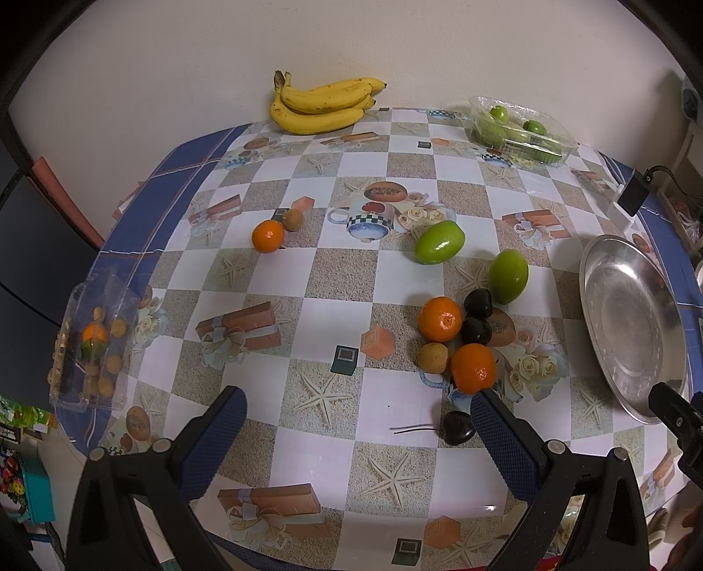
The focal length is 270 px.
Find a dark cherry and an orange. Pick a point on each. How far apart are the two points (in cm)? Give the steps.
Dark cherry: at (457, 429), depth ≈ 17.9 cm
Orange: at (440, 316), depth ≈ 20.8 cm
Gap in the image plane ≈ 8.5 cm
Depth gap = 20.8 - 17.9 = 2.9 cm
Distance = sqrt(gap in the image plane^2 + depth gap^2) = sqrt(8.5^2 + 2.9^2) = 9.0 cm
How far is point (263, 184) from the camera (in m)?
0.35
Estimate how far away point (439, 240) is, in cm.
23.7
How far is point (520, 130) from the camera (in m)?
0.29
